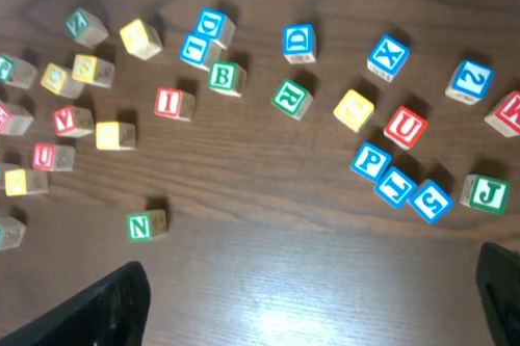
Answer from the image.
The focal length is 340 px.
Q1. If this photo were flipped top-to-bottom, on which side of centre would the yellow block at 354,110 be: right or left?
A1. right

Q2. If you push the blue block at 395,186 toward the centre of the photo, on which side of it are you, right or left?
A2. right

